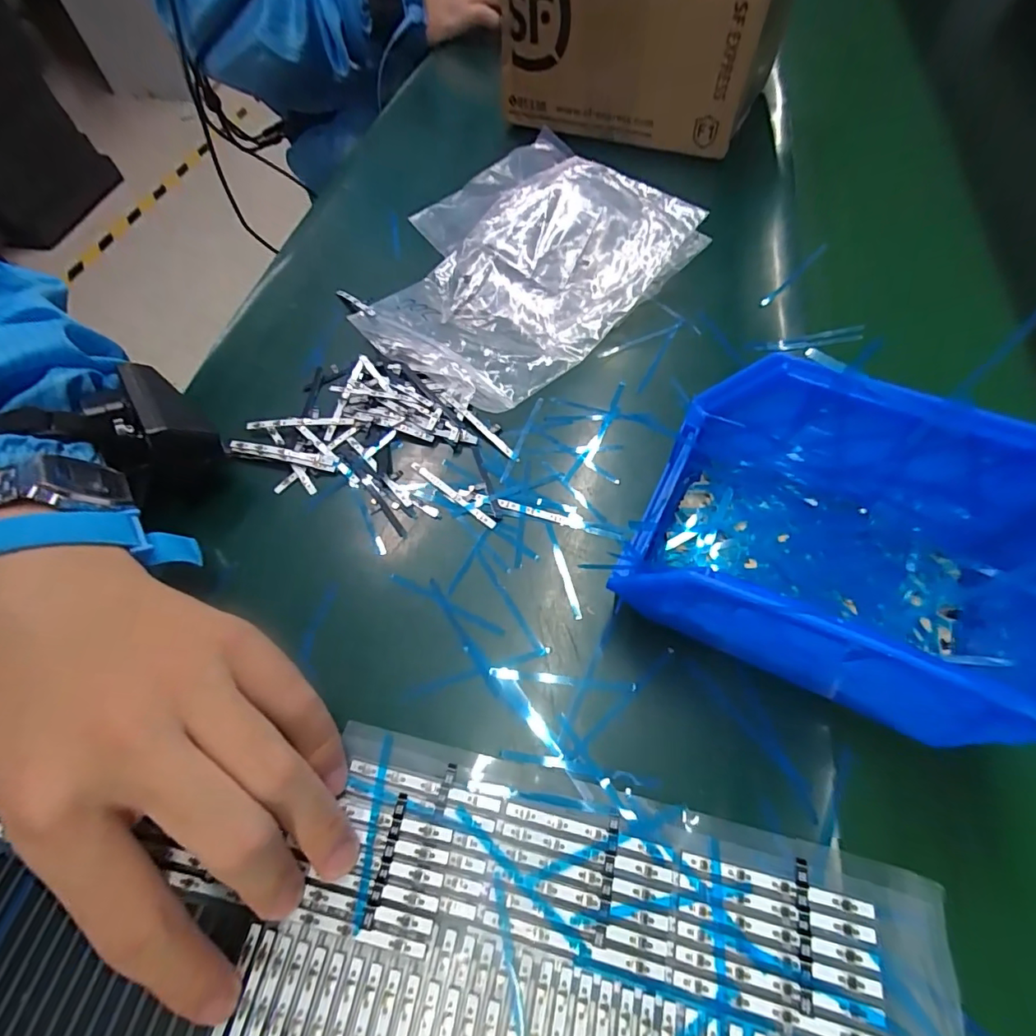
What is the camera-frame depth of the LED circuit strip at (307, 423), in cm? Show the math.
Edge pixels: (245, 425), (353, 419)
Physical span parallel to the image plane ≈ 6.1 cm
Apparent span = √((353 - 245)² + (425 - 419)²) = 108 px
Focal length ≈ 500 px
Distance from the camera = focal length · physical span / apparent span = 500 · 6.1 / 108 = 28.2 cm
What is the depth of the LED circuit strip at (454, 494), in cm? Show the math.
Edge pixels: (412, 465), (495, 527)
Physical span parallel to the image plane ≈ 5.4 cm
Apparent span = √((495 - 412)² + (527 - 465)²) = 104 px
Distance from the camera = focal length · physical span / apparent span = 500 · 5.4 / 104 = 26.0 cm
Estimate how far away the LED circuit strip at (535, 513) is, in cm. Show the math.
Edge pixels: (496, 503), (585, 524)
Physical span parallel to the image plane ≈ 4.5 cm
Apparent span = √((585 - 496)² + (524 - 503)²) = 91 px
Distance from the camera = focal length · physical span / apparent span = 500 · 4.5 / 91 = 24.7 cm
